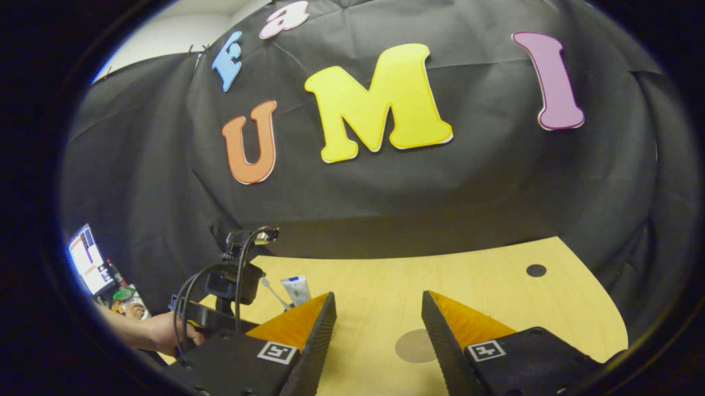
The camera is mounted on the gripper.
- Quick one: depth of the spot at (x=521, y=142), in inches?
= 14.3
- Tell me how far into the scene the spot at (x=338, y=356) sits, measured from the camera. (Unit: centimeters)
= 29.4
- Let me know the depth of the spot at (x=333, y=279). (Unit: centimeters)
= 55.9
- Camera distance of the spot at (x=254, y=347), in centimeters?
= 6.5
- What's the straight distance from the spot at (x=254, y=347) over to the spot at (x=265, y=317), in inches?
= 19.2
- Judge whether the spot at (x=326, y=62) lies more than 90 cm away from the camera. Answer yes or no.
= no
